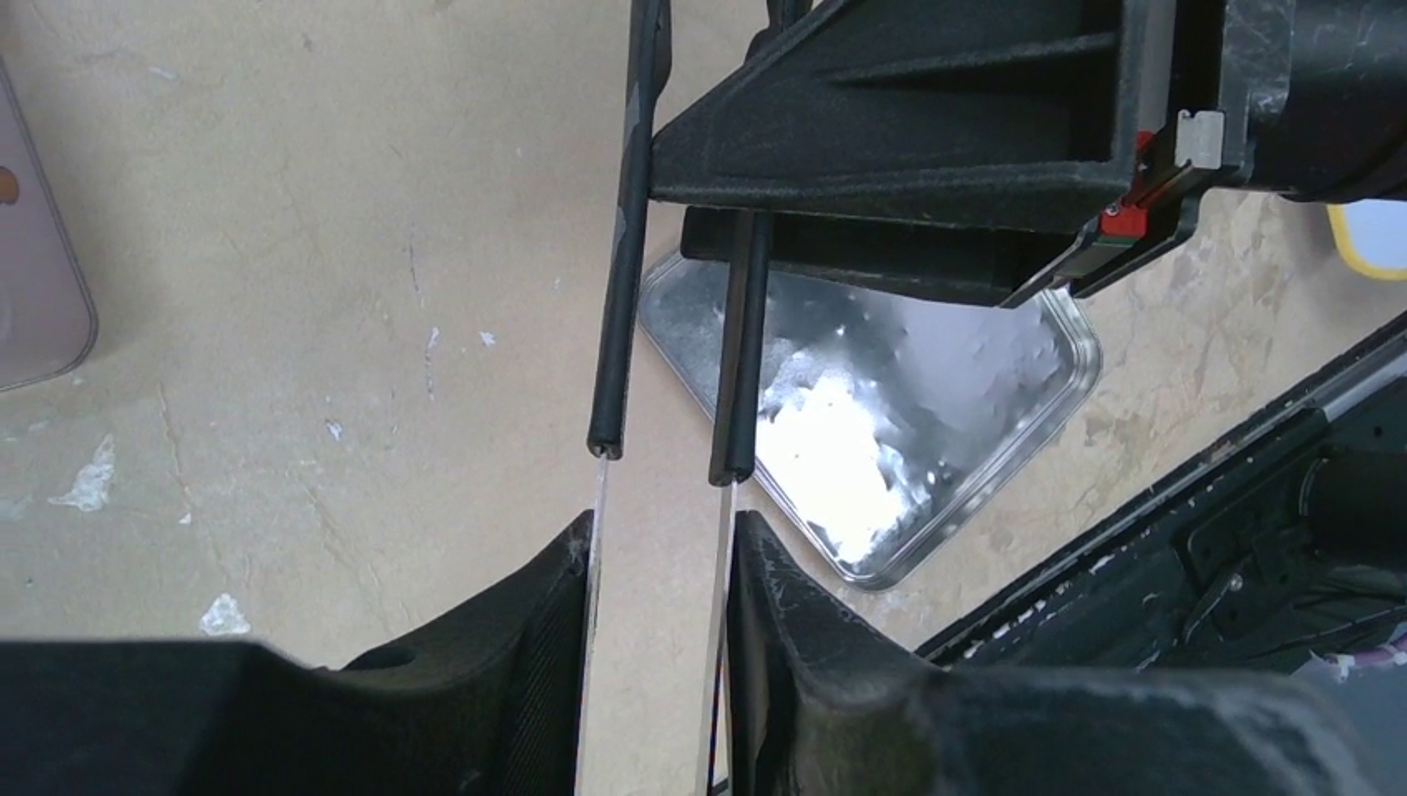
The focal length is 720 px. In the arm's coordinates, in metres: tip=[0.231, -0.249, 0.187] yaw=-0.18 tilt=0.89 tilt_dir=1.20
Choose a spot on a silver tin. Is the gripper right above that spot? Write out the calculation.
Silver tin: pixel (921, 390)
Where the gripper would land: (602, 475)
Gap right in the picture ≈ 0.155 m
Gap up in the picture ≈ 0.040 m
Picture right, in the arm's axes = (cos(yaw), sin(yaw)) = (cos(-0.18), sin(-0.18)) = (0.984, -0.179)
Picture up, in the arm's axes = (-sin(yaw), cos(yaw)) = (0.179, 0.984)
Move = gap right × picture right + gap up × picture up = 0.155 × (0.984, -0.179) + 0.040 × (0.179, 0.984) = (0.160, 0.012) m
New position = tip + move = (0.231, -0.249) + (0.160, 0.012) = (0.391, -0.237) m
Length of the move = √(0.160² + 0.012²) = 0.160 m
Lined up (within 0.02 m)? 0.160 ≥ 0.02, so no
